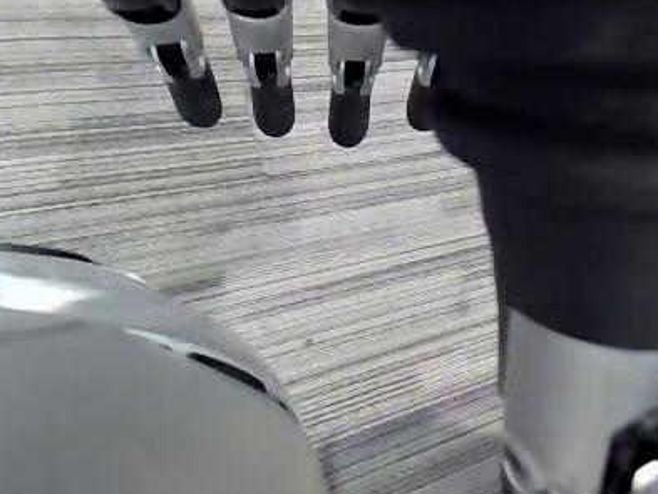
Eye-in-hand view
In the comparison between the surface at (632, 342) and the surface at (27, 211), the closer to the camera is the surface at (632, 342).
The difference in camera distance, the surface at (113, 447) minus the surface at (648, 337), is 4.2 inches.
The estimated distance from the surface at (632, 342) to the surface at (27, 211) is 23.1 inches.
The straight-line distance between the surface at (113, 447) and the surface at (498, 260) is 5.8 inches.
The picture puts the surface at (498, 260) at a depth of 2.8 inches.
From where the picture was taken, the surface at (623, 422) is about 2.9 inches away.
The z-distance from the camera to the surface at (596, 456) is 3.1 inches.
